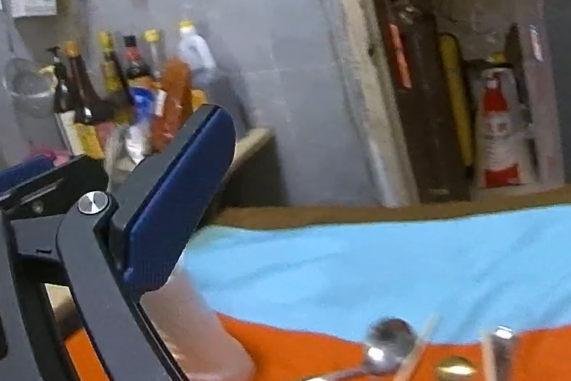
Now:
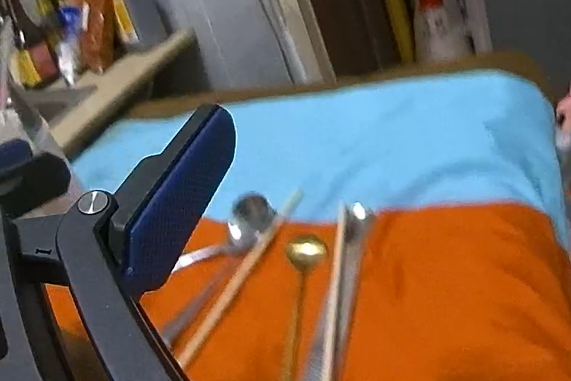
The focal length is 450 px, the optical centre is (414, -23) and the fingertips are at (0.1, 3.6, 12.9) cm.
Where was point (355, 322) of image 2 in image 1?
out of view
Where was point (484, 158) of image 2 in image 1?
out of view
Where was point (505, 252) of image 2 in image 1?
out of view
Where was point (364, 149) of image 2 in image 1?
[499, 274]
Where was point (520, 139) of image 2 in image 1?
out of view
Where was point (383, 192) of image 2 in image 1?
[525, 314]
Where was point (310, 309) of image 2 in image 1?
out of view
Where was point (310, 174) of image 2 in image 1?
[446, 298]
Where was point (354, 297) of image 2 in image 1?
out of view
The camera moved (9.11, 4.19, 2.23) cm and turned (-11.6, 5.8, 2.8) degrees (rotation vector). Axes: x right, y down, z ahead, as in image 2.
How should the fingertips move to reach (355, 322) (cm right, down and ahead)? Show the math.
Same point in image 1: out of view, so can't triangulate
Estimated depth: about 20.3 cm
Right of the camera: about -3.5 cm
Down from the camera: about 20.1 cm
From the fingertips = (right, down, depth) - fingertips = (-3.5, 20.1, 20.3) - (0.1, 3.6, 12.9) = (-3.6, 16.5, 7.4) cm
If I closed now, would that point be between the fingertips? no
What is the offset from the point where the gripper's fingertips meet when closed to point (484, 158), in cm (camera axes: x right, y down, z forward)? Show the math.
Same point in image 1: out of view, so can't triangulate
Estimated depth: about 31.6 cm
Right of the camera: about 5.2 cm
Down from the camera: about 13.6 cm
From the fingertips = (right, down, depth) - fingertips = (5.2, 13.6, 31.6) - (0.1, 3.6, 12.9) = (5.1, 10.0, 18.7) cm
If I closed now, would that point be between the fingertips? no
